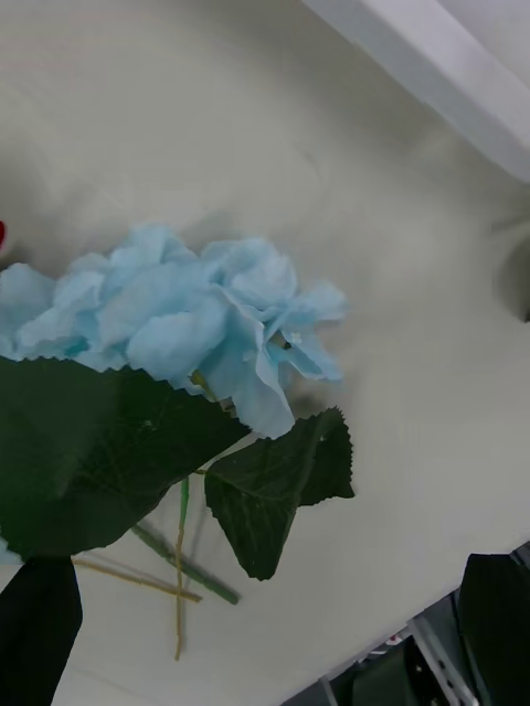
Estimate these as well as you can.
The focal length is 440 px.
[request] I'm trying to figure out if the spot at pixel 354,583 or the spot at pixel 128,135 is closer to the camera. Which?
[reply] spot at pixel 128,135
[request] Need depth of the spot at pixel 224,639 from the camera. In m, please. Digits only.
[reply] 0.314
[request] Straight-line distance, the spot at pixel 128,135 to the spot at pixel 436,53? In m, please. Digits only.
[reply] 0.114
